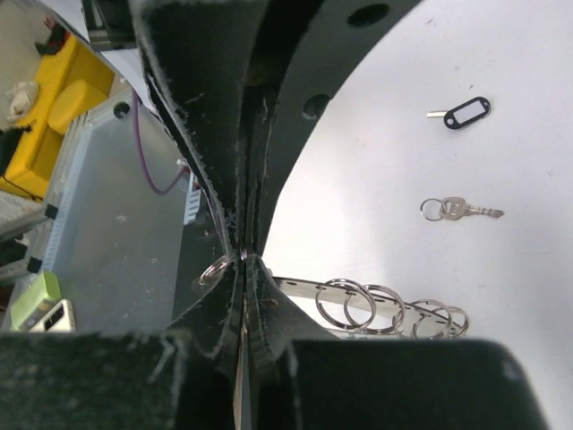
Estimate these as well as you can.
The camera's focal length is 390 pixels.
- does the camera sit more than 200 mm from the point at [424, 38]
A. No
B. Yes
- B.
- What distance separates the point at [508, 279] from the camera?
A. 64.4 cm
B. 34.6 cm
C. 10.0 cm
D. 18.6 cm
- B.
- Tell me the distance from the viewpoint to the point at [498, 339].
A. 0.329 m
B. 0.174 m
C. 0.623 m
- A.
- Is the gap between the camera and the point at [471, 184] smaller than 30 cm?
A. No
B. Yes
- A.
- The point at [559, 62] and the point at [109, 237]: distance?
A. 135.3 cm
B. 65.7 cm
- B.
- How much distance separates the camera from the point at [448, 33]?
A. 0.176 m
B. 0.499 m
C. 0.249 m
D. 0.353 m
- B.
